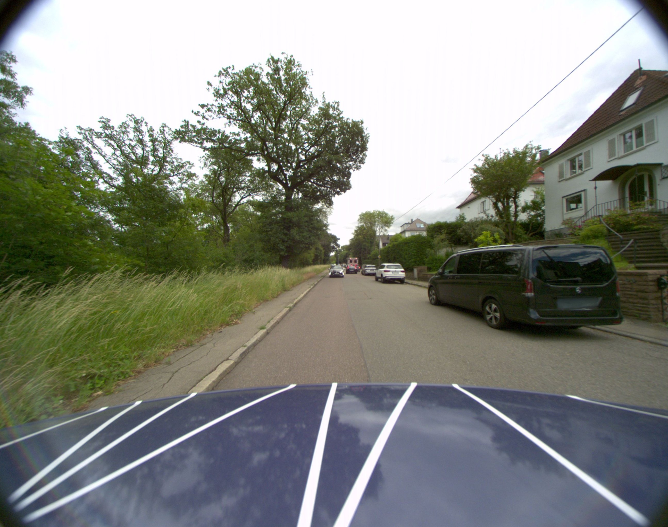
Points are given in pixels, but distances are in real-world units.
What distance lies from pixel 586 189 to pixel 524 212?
5.39 metres

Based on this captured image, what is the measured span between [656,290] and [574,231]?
12931 millimetres

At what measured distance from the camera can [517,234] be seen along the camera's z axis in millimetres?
22099

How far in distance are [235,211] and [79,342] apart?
4116 centimetres

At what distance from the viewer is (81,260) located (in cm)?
619

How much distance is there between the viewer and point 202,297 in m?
6.00

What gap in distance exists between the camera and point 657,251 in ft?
30.2

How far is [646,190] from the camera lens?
13.2 metres

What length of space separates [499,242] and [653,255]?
6.73 metres

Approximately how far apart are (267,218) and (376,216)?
123 feet

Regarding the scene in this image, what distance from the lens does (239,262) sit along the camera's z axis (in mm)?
16771

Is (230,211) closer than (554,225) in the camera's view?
No

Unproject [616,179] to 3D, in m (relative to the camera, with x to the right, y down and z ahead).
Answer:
(17.19, -5.30, 14.35)

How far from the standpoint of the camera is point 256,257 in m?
19.9

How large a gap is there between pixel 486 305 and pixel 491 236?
35.1 feet

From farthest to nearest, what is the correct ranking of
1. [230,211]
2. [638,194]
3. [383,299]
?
[230,211] → [638,194] → [383,299]

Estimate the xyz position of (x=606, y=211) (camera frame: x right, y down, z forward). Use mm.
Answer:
(15158, -3030, 13101)

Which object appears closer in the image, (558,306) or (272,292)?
(558,306)

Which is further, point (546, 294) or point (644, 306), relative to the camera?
point (644, 306)

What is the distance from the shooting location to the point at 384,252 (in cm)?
3368

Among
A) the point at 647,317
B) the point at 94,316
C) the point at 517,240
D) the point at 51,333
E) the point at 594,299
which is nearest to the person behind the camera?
the point at 51,333

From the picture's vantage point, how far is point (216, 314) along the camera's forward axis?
240 inches

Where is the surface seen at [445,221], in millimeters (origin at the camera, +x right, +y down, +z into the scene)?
(10059, -4029, 21403)
